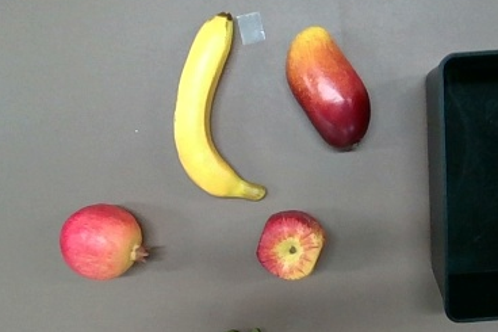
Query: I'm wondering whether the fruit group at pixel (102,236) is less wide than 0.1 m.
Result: Yes.
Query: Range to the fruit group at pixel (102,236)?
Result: 0.514 m.
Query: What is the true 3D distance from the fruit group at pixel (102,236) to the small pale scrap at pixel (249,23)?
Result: 0.260 m.
